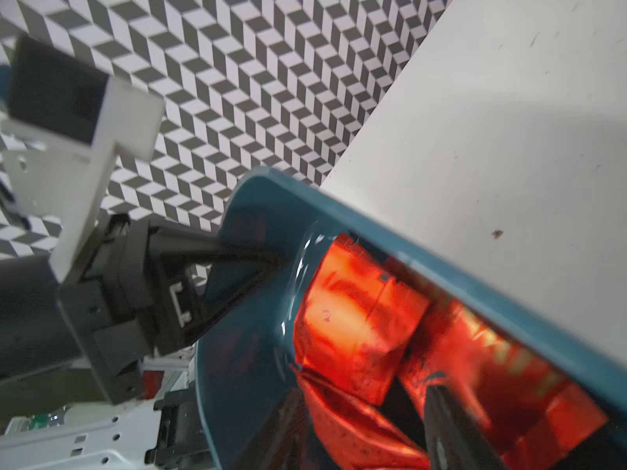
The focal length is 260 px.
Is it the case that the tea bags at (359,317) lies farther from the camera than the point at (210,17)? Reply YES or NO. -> NO.
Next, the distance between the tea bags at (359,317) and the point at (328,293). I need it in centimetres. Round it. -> 2
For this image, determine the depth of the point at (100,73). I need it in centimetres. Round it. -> 12
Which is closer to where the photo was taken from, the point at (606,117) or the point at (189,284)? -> point at (189,284)
